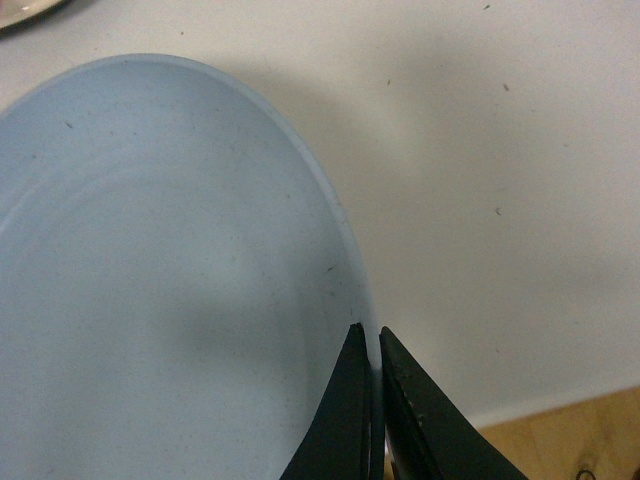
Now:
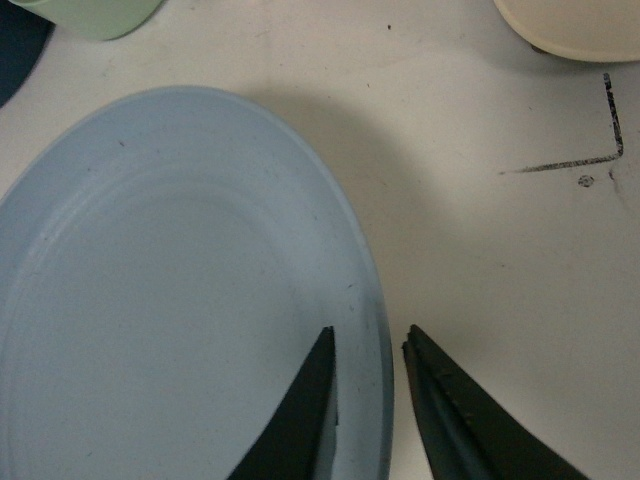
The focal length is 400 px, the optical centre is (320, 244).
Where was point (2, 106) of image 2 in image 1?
out of view
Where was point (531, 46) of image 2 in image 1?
out of view
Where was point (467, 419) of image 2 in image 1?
on the gripper
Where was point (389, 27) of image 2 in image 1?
out of view
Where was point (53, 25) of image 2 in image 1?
out of view
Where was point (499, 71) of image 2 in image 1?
out of view
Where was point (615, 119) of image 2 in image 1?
out of view
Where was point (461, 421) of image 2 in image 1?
on the gripper
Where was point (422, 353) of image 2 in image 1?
on the gripper
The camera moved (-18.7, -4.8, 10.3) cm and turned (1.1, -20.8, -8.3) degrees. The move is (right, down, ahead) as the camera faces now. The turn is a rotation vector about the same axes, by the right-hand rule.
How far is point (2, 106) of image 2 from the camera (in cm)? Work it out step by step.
Same point in image 1: out of view, so can't triangulate
Depth by eye ≈ 30.0 cm
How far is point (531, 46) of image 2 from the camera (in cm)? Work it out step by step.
Same point in image 1: out of view, so can't triangulate
Depth by eye ≈ 16.0 cm
